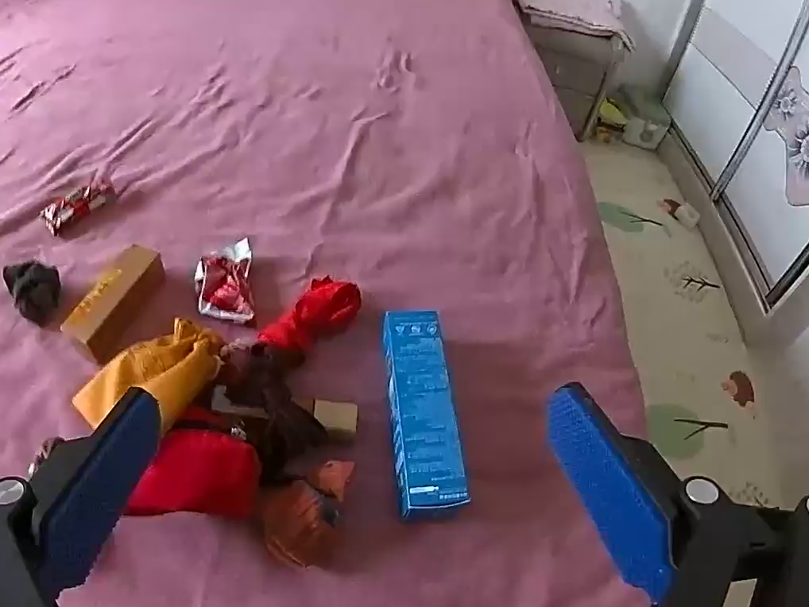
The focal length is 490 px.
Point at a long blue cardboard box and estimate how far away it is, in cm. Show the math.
Pixel: (424, 423)
Edges: (391, 416), (454, 409)
Span in pixels = sqrt((454 - 391)**2 + (416 - 409)**2) = 63 px
Physical span ~ 4.8 cm
Depth = focal length * physical span / span in pixels = 490 * 4.8 / 63 = 37.3 cm
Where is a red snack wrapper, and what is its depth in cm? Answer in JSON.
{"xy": [62, 211], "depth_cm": 51.0}
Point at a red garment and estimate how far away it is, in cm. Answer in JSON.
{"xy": [327, 308], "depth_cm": 43.2}
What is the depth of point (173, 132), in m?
0.66
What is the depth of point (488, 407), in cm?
41.1
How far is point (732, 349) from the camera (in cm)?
110.2
